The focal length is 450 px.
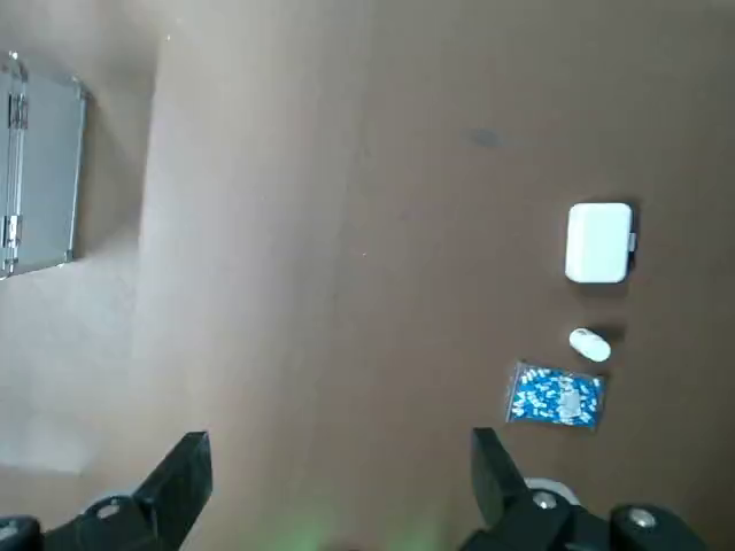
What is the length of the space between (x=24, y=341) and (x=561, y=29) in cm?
87.6

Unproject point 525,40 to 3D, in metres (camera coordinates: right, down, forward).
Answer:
(0.208, -0.315, 0.587)

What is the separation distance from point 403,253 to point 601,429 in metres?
0.413

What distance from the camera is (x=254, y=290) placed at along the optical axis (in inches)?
25.21

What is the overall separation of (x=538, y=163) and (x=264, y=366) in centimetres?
48.7

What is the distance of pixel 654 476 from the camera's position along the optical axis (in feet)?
2.279

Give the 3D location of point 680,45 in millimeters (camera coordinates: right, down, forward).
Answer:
(416, -310, 590)

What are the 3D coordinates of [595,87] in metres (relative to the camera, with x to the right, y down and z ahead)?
(0.307, -0.257, 0.598)

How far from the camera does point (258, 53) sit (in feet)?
1.924

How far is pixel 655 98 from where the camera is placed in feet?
1.970

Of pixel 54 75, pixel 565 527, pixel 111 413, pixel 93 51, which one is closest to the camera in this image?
pixel 565 527

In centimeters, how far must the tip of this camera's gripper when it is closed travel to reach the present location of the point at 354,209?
49.0

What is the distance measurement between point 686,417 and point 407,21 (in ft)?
2.337

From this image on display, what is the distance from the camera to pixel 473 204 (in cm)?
62.2

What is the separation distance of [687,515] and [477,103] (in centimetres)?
72.3

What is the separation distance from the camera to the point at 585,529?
3.66 inches

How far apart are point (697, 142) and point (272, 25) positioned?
1.969 ft

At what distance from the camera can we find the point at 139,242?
62.8cm

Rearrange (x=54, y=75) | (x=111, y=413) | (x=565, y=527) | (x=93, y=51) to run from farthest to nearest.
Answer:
1. (x=111, y=413)
2. (x=93, y=51)
3. (x=54, y=75)
4. (x=565, y=527)

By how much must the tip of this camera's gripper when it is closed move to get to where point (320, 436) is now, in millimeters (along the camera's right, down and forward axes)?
(-65, 189, 523)

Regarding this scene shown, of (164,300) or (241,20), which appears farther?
(164,300)

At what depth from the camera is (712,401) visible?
67.5cm

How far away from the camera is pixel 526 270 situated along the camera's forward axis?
2.095ft

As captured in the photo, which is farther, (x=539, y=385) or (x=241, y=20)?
(x=539, y=385)

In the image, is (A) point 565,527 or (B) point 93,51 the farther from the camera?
(B) point 93,51

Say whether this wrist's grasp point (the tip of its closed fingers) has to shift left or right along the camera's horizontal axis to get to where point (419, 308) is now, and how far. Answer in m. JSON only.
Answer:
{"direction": "right", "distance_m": 0.082}

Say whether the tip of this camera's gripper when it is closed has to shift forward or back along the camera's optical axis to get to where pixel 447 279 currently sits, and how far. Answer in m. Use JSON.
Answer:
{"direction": "forward", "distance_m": 0.484}
